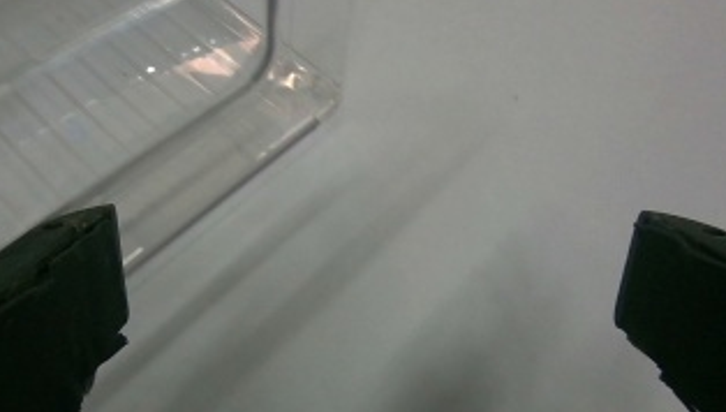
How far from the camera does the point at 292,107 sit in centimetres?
15.3

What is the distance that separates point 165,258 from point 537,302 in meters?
0.097

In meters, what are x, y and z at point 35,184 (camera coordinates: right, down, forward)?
(-0.088, -0.006, 0.128)

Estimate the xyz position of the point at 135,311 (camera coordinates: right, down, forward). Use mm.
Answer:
(-55, 25, 116)

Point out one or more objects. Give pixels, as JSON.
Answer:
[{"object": "clear plastic tray", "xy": [65, 105]}]

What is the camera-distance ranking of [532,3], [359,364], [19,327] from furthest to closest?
[532,3]
[359,364]
[19,327]

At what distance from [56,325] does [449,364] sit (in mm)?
88

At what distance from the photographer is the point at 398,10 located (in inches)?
7.11

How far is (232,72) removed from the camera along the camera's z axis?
0.155m

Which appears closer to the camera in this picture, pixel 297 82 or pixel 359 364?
pixel 359 364

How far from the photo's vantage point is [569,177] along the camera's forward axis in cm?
15.6

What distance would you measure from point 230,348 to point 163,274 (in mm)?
25

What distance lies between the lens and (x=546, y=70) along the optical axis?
176 millimetres

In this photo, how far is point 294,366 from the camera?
0.116m

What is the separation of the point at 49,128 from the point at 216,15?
0.215 ft

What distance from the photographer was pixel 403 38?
0.572ft

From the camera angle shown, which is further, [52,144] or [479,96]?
[479,96]

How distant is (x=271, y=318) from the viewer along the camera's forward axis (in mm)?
121
